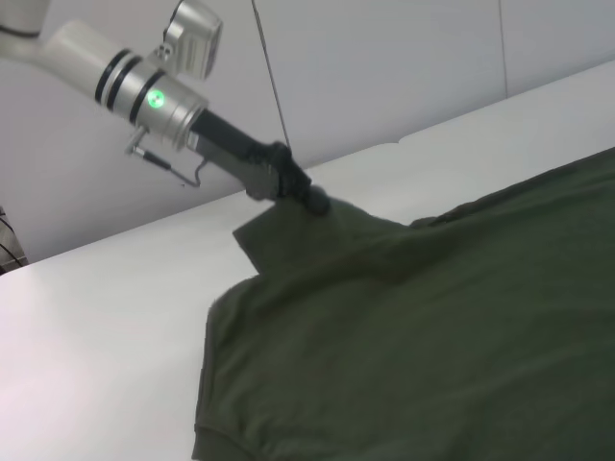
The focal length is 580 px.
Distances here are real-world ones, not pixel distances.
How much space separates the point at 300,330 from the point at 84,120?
1.555 feet

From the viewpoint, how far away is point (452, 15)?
35.44 inches

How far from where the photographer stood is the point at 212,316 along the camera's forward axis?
515 mm

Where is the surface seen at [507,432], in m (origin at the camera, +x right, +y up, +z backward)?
(0.111, -0.115, -0.336)

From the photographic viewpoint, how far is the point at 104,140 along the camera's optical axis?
0.79m

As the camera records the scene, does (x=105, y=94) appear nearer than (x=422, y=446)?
No

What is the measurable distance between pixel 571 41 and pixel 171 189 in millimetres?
711

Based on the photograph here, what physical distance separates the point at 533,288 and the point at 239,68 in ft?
1.71

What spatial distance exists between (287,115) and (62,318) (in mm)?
426

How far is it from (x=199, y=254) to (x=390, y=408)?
0.37m

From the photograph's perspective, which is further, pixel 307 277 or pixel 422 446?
pixel 307 277

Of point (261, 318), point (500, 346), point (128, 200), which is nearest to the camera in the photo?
point (500, 346)

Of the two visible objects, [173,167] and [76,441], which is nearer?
[76,441]

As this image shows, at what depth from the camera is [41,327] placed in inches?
23.89

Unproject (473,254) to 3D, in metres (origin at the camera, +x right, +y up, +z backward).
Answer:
(0.144, -0.020, -0.525)

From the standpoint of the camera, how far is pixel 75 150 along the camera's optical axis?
0.79 metres

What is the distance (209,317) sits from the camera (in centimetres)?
51.6

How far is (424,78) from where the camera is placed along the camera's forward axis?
0.92m

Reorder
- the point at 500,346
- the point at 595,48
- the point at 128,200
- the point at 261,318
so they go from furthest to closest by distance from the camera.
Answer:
the point at 595,48, the point at 128,200, the point at 261,318, the point at 500,346

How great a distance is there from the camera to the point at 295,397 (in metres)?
0.41

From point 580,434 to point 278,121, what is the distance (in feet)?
2.08

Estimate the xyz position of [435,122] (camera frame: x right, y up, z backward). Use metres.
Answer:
(0.202, 0.181, -0.962)

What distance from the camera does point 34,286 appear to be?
27.92 inches
